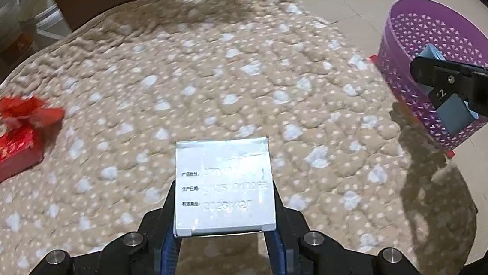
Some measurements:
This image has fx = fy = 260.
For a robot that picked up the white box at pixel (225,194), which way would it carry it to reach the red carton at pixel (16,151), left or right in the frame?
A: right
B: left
B
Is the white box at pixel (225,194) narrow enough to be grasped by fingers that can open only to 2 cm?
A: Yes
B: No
B
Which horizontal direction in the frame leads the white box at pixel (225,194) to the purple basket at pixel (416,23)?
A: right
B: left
A
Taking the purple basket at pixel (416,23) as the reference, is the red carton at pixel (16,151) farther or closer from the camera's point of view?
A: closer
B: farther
A
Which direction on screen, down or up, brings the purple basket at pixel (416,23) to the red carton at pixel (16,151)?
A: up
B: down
B
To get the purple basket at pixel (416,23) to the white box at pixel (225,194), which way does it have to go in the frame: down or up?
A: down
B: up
A
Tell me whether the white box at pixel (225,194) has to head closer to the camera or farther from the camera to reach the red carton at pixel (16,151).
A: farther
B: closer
A
